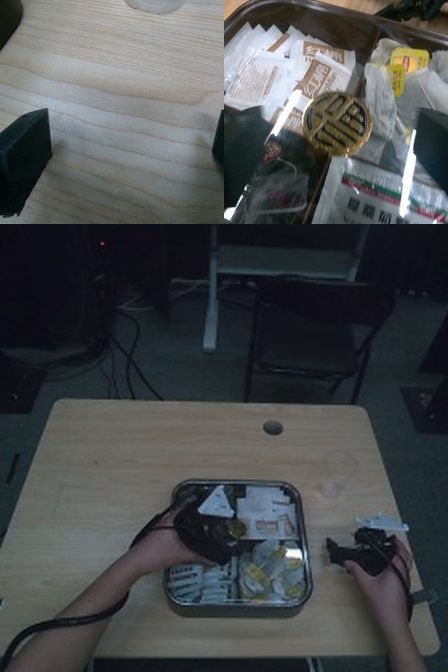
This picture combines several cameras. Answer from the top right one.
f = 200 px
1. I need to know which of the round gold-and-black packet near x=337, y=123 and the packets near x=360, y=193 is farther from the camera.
The more distant is the packets.
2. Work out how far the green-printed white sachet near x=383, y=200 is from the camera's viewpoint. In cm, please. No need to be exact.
Approximately 12 cm.
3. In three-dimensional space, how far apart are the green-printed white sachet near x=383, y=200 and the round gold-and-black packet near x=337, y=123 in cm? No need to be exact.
Estimated: 6 cm.
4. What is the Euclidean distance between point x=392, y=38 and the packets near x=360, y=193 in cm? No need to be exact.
roughly 14 cm
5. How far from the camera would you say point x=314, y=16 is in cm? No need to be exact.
20 cm.
